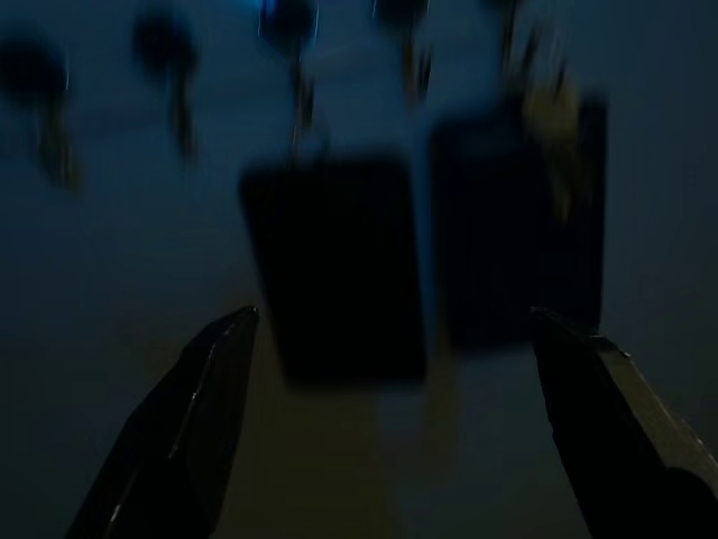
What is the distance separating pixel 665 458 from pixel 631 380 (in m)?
0.014

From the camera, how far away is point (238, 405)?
0.097 meters

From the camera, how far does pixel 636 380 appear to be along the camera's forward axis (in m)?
0.074

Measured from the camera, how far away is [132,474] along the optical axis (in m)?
0.066

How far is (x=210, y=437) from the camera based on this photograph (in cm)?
7.8

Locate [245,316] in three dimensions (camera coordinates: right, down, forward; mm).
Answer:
(-28, 10, 107)

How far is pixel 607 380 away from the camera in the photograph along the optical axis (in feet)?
0.245

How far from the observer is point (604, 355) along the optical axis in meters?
0.080

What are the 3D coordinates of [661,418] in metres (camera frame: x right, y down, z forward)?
(0.045, 0.022, 0.068)

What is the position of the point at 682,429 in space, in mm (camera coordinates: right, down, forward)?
(48, 23, 67)

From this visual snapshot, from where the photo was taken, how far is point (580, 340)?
0.086 meters

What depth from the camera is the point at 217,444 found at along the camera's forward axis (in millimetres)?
81

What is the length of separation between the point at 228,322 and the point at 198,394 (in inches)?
0.96

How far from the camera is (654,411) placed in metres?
0.069
